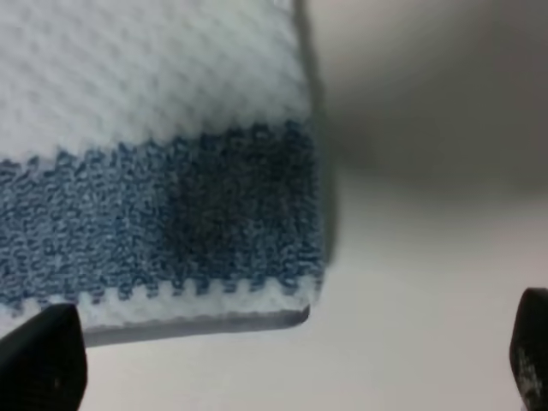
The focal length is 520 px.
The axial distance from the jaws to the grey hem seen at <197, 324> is 2.8 centimeters.
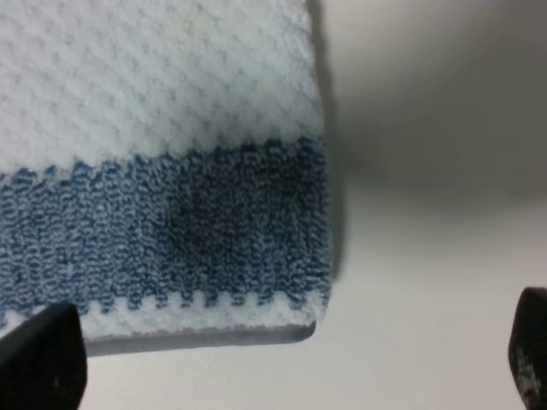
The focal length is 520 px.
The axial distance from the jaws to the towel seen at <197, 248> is 3.7 centimeters.
